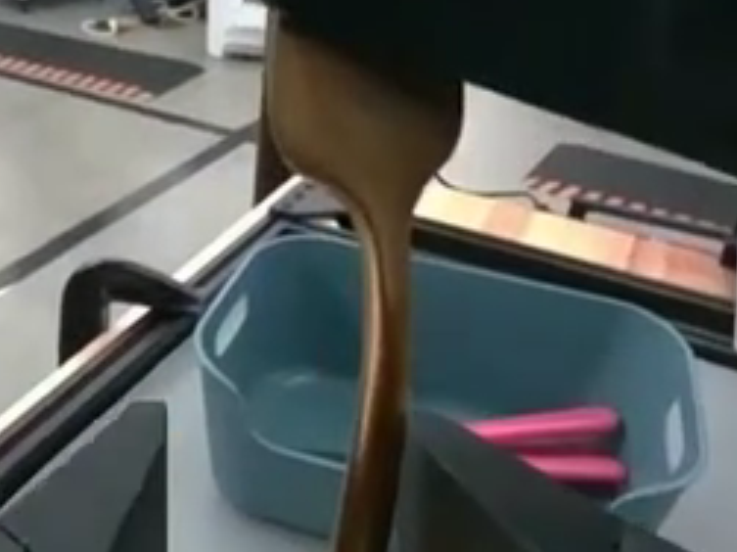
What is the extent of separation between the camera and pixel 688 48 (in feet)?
0.285

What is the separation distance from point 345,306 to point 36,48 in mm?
3395

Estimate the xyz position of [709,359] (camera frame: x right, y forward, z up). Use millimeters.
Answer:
(190, 585, -48)

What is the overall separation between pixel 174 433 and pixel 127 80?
309.5 centimetres

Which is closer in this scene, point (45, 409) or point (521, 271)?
point (45, 409)

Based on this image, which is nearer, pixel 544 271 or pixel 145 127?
pixel 544 271

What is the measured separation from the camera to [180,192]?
260.3 centimetres

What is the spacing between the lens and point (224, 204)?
100.86 inches

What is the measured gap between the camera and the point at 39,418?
0.425 m

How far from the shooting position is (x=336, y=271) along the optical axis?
499 millimetres

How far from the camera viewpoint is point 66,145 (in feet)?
9.156

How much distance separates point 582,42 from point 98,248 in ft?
7.541

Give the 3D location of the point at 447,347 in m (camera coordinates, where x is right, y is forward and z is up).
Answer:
(0.038, 0.498, -0.037)

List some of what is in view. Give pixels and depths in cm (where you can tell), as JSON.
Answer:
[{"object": "gold fork", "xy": [371, 298]}, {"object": "blue bin", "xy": [506, 350], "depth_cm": 49.2}]

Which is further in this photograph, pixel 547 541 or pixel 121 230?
pixel 121 230

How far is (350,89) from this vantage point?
8.4 centimetres

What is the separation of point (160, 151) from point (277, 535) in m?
2.546

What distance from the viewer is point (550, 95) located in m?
0.084
